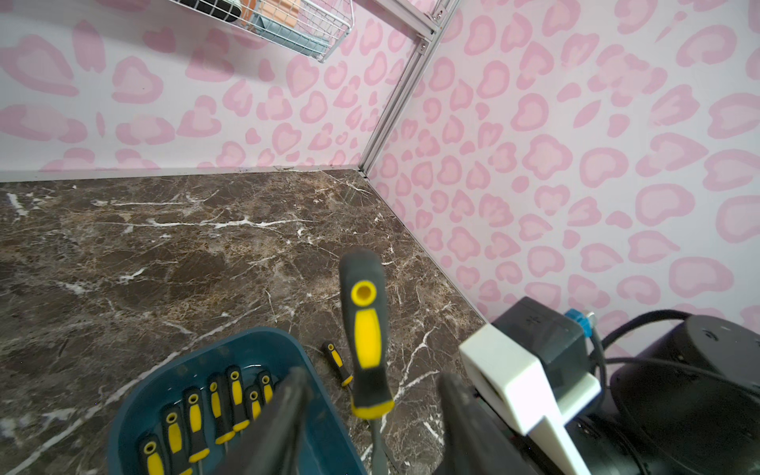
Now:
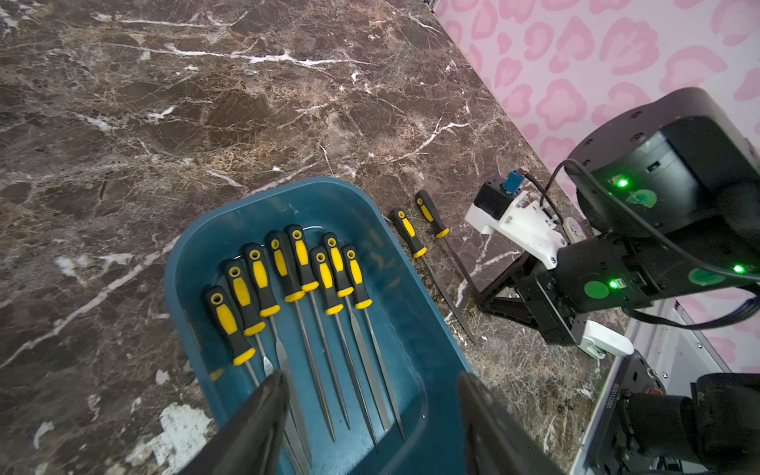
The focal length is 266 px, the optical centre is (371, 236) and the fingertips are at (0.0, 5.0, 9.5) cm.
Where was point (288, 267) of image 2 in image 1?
[222, 408]
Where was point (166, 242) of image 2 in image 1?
[110, 393]
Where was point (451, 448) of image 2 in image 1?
out of view
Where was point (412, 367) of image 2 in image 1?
out of view
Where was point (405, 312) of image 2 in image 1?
[327, 444]
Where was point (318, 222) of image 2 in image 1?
[256, 361]
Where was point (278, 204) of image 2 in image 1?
[221, 350]
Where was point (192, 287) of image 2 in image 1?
[129, 437]
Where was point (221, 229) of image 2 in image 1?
[166, 378]
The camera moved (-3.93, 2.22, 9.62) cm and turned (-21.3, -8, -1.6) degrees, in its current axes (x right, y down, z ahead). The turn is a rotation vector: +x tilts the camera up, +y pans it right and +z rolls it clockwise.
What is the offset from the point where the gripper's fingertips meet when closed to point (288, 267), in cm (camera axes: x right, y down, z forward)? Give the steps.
Match in image 1: (222, 408)
Lens distortion: small, but non-square pixels can throw off triangulation
Depth: about 23.9 cm
Right of the camera: about -7.5 cm
Down from the camera: about 2.6 cm
Offset = (right, down, depth) - fingertips = (-7.5, 2.6, 23.9) - (0.0, 5.0, 9.5) = (-7.5, -2.4, 14.4) cm
Is that point where the fingertips would close? no
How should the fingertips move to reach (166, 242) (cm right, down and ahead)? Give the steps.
Match in image 1: (110, 393)
Lens distortion: small, but non-square pixels can throw off triangulation
Depth: about 22.7 cm
Right of the camera = (x - centre x) * depth / focal length = (166 - 371) * 22.7 / 266 = -17.5 cm
Down from the camera = (y - centre y) * depth / focal length = (242 - 236) * 22.7 / 266 = 0.5 cm
Offset = (right, down, depth) - fingertips = (-17.5, 0.5, 22.7) - (0.0, 5.0, 9.5) = (-17.5, -4.5, 13.2) cm
Is that point where the fingertips would close? no
